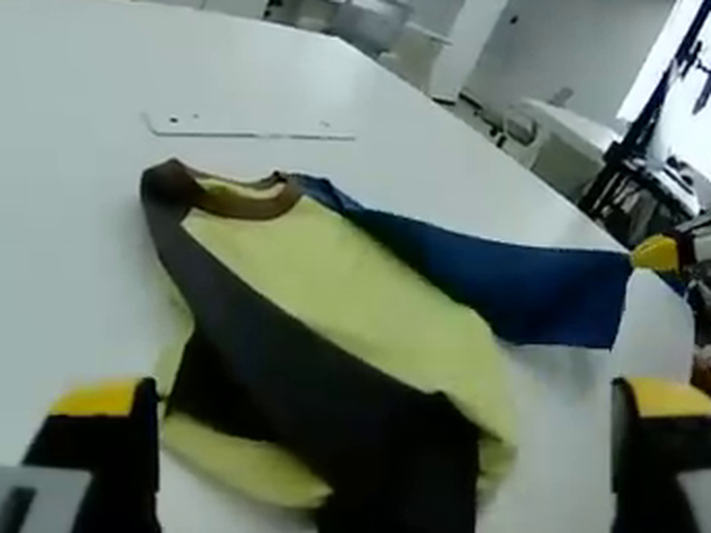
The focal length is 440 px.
- Identify the one closer to the camera: pixel (355, 57) or pixel (666, 320).
- Pixel (666, 320)
- Give the depth of the shirt @ (320, 347) relative to the camera.
- 236 millimeters
- Distance, the shirt @ (320, 347) to pixel (707, 415)?
- 191 millimeters
- When you look at this photo, can you tell me which of the two, pixel (349, 15) or pixel (678, 401), is positioned farther away from the camera that took it?
- Pixel (349, 15)
- Measured from the camera, is pixel (382, 436) farther than pixel (707, 415)? Return a boolean.
- True
- What's the depth of pixel (564, 15) in this frame?
- 4167 millimeters
